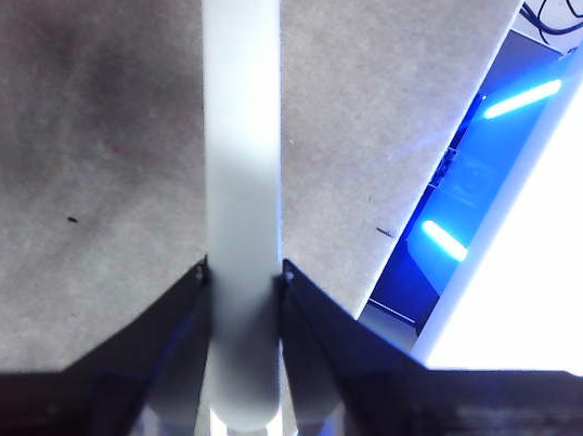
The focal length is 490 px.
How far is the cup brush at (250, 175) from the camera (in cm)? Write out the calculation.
Physical size ≈ 1.7 cm
Edges: (205, 176), (279, 175)
Size in pixels = √((279 - 205)² + (176 - 175)²) = 74 px
Distance = focal length × physical size / size in pixels = 490 × 1.7 / 74 = 11.3 cm
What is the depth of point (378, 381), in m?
0.06
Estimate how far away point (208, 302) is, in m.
0.12
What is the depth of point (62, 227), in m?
0.25
